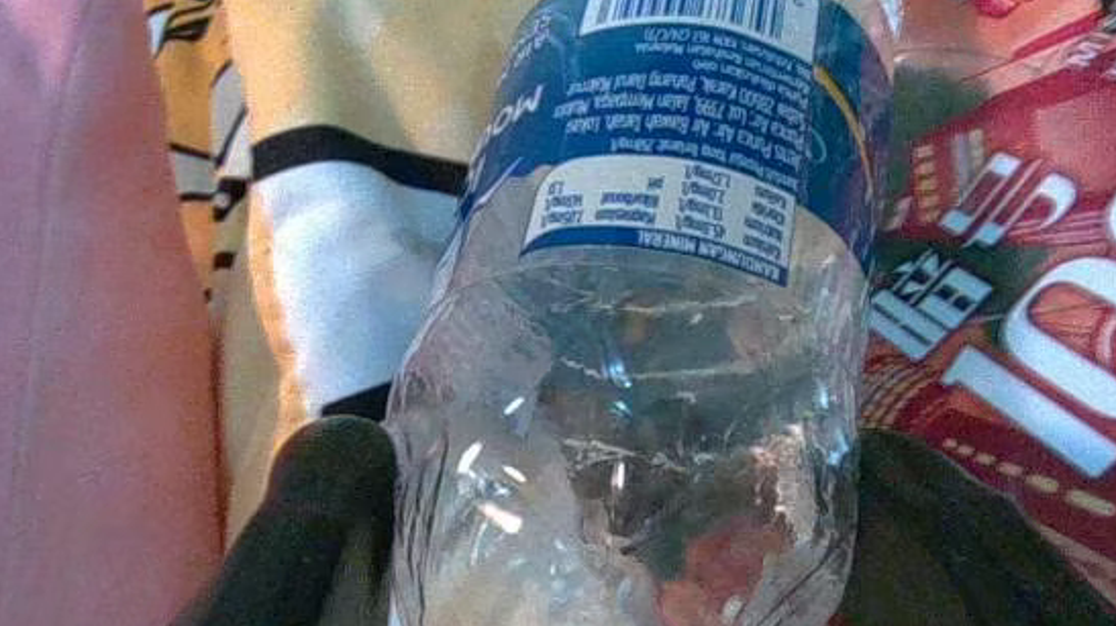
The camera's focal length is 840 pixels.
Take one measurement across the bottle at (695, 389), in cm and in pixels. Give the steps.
Physical size ≈ 5.3 cm
Opposite edges: (405, 365), (857, 403)
Size in the image = sqrt((857 - 405)^2 + (403 - 365)^2) = 454 px
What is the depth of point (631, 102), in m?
0.096
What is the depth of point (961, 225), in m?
0.115
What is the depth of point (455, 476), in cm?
9.2
